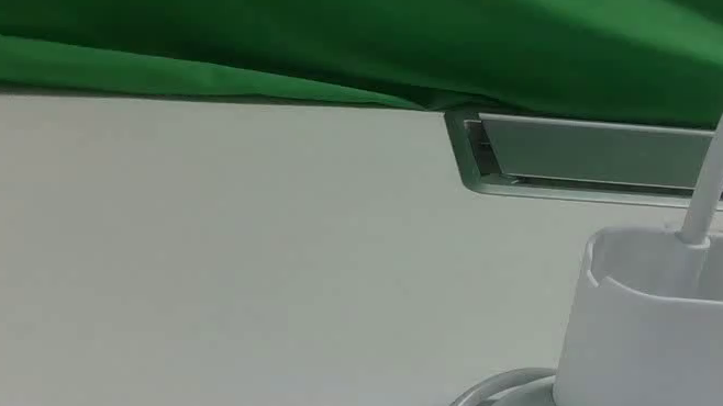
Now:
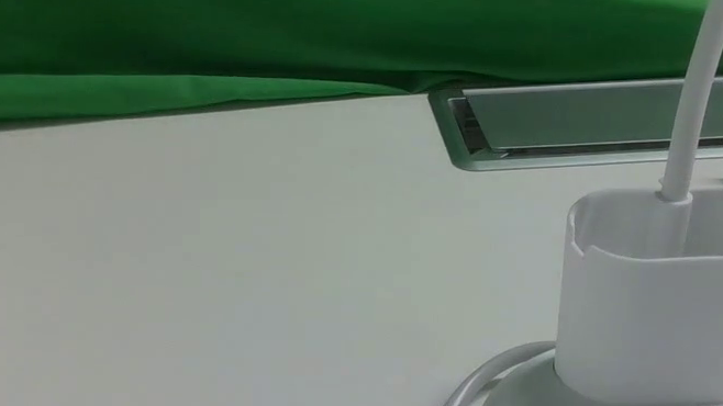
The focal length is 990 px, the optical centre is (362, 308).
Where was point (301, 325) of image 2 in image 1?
[301, 323]
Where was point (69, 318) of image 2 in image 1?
[69, 289]
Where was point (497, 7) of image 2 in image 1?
[523, 36]
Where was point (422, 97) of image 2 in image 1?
[438, 115]
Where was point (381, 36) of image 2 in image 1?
[406, 50]
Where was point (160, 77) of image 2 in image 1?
[182, 62]
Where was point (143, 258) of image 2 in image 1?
[148, 238]
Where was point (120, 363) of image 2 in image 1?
[116, 339]
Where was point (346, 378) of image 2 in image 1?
[341, 381]
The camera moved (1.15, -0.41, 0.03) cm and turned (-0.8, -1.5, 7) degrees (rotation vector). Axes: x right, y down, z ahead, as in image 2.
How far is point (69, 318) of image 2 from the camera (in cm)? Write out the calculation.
In image 1: (69, 289)
Lens distortion: small
Corrected for the turn = (69, 289) rotated by (0.8, 1.5, -7) degrees = (96, 309)
Disparity in x = 96 - 69 = 27 px
Pixels from centre = 96 - 362 = -266 px
Depth = (focal length * move right - pixels from centre * move ahead) / disparity = (990 * 1.15 - (-266) * 0.03) / 27 = (1138.5 - (-7.98)) / 27 = 1146.48 / 27 = 42.5 cm
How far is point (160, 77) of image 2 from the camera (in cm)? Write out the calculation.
In image 1: (182, 62)
Lens distortion: small
Corrected for the turn = (182, 62) rotated by (0.8, 1.5, -7) degrees = (179, 71)
Disparity in x = 179 - 160 = 19 px
Pixels from centre = 179 - 362 = -183 px
Depth = (focal length * move right - pixels from centre * move ahead) / disparity = (990 * 1.15 - (-183) * 0.03) / 19 = (1138.5 - (-5.49)) / 19 = 1143.99 / 19 = 60.2 cm
